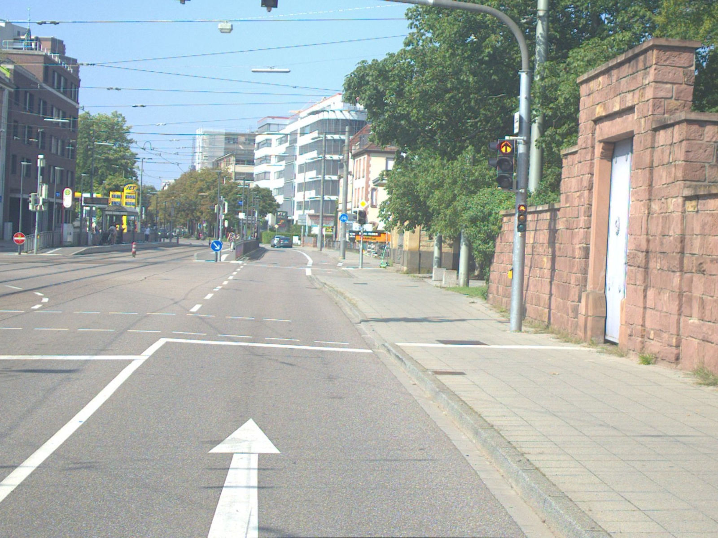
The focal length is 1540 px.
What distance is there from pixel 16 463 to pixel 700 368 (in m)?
8.79

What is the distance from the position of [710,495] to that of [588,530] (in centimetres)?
132

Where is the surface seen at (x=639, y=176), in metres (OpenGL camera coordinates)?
(3.87, 1.27, -21.17)

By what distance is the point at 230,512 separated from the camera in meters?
8.50

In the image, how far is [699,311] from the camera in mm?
16871

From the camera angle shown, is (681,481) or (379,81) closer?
(681,481)

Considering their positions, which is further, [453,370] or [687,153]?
[687,153]

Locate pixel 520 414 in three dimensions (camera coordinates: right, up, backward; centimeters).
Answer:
(127, -114, -1212)

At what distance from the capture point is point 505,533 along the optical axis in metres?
8.00

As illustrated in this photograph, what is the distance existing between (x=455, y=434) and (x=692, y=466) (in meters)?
2.54

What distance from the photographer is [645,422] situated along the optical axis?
38.8 ft

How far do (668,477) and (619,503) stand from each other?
94 centimetres

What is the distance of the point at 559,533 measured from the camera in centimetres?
802

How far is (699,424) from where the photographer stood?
1181 cm

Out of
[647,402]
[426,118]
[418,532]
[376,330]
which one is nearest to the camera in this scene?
[418,532]

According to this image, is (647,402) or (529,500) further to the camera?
(647,402)

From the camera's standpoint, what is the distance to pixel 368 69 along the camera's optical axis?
3837 centimetres

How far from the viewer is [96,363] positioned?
55.3 ft

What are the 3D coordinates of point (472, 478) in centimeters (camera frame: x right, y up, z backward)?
(72, -132, -977)

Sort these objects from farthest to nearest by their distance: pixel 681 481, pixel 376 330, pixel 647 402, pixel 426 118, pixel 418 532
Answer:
pixel 426 118, pixel 376 330, pixel 647 402, pixel 681 481, pixel 418 532

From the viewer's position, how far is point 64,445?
35.6 ft

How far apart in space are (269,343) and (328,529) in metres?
12.8

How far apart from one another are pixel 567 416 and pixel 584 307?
11.2 m
